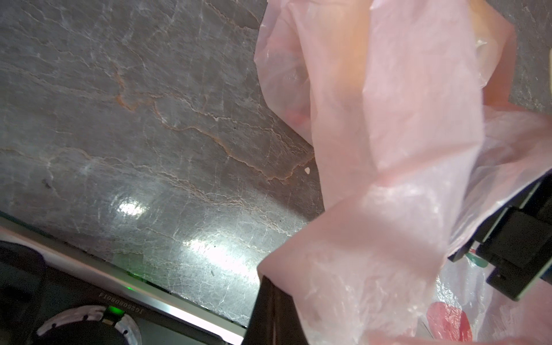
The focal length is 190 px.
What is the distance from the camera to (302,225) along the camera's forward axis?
19.8 centimetres

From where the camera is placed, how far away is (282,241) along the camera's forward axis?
0.628ft

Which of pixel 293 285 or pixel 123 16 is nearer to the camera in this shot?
pixel 293 285

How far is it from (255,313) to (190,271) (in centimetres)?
12.2

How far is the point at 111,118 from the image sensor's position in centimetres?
14.4

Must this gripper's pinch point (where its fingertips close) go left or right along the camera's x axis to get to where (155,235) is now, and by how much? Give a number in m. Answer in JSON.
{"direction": "left", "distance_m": 0.095}

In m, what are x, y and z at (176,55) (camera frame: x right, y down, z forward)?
(-0.077, -0.086, 0.154)

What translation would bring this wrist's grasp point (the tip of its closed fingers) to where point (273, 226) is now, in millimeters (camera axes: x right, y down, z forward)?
(0, -1, 94)

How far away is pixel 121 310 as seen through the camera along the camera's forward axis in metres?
0.146

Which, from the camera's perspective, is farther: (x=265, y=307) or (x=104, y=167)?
(x=104, y=167)

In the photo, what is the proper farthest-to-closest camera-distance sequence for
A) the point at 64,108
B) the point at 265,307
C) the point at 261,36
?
the point at 261,36 > the point at 64,108 > the point at 265,307

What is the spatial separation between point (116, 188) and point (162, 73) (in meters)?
0.090

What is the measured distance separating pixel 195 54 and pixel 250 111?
6.0 cm

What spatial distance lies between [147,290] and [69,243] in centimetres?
6.5

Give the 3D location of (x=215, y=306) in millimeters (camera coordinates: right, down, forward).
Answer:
(-53, 114, 176)

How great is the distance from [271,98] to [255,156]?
5.3 cm

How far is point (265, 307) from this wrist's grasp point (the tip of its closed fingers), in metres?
0.023

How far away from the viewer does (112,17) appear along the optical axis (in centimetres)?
14.0

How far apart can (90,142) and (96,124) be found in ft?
0.043

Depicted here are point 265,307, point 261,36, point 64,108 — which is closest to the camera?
point 265,307

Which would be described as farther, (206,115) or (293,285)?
(206,115)

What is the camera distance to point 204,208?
0.168 meters

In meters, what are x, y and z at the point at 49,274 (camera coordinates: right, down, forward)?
(-0.164, 0.071, 0.142)

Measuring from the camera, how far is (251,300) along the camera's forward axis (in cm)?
18.6

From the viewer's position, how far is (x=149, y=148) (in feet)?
0.501

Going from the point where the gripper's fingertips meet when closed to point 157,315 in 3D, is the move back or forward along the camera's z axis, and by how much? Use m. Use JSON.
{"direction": "forward", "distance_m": 0.051}

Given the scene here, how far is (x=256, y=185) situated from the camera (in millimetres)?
180
